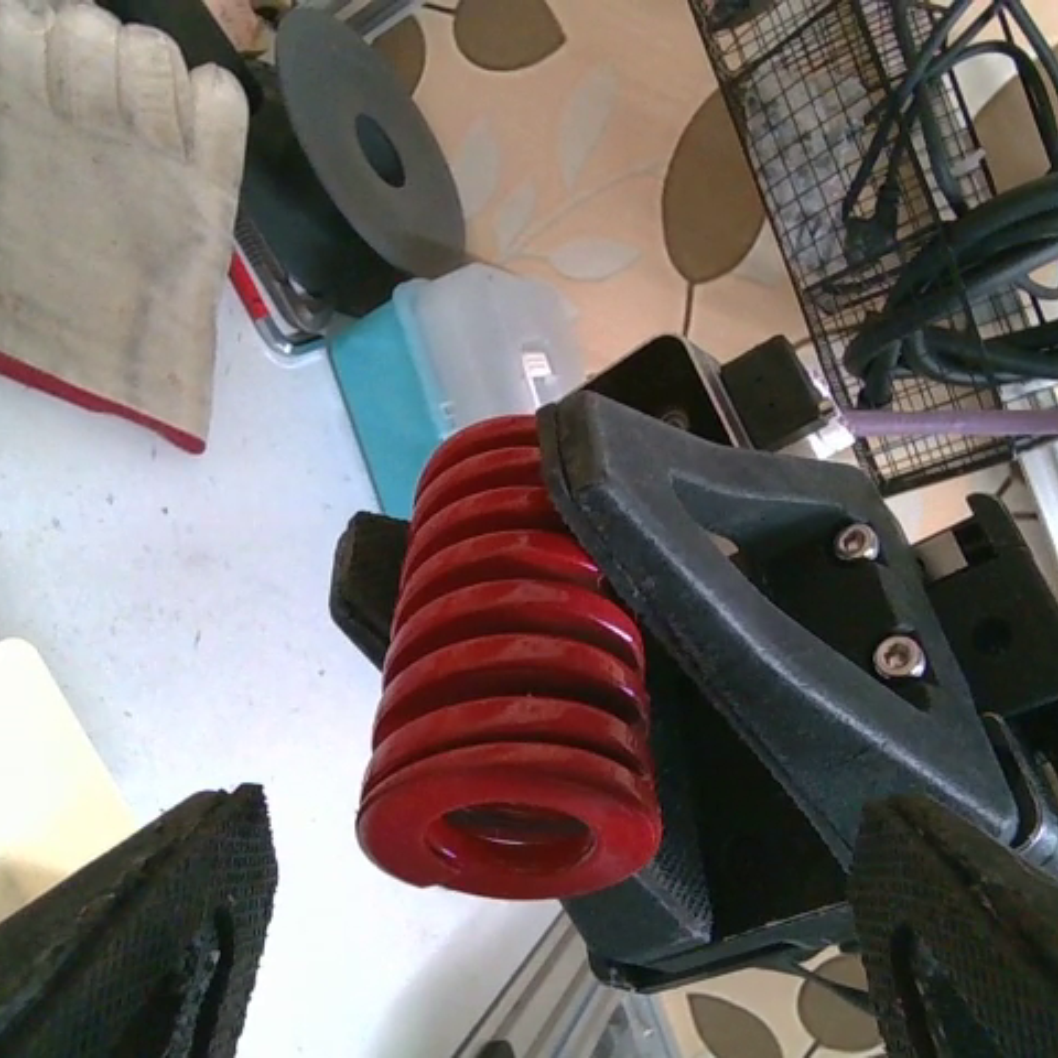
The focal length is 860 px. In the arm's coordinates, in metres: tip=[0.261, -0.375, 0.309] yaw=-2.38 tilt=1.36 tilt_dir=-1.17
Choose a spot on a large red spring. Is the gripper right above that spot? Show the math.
Large red spring: at (510, 640)
Where the gripper would land: (573, 841)
Gap right in the image: about -0.019 m
Gap up in the image: about 0.014 m
Image right, in the arm's axes = (cos(yaw), sin(yaw)) = (cos(-2.38), sin(-2.38)) = (-0.724, -0.690)
Image up, in the arm's axes = (-sin(yaw), cos(yaw)) = (0.690, -0.724)
Move = gap right * image right + gap up * image up = -0.019 * (-0.724, -0.690) + 0.014 * (0.690, -0.724) = (0.023, 0.003) m
Goal = tip + move = (0.261, -0.375) + (0.023, 0.003) = (0.284, -0.372) m
Distance to move = sqrt(0.023^2 + 0.003^2) = 0.023 m
Lined up (within 0.02 m)? 0.023 >= 0.02, so no
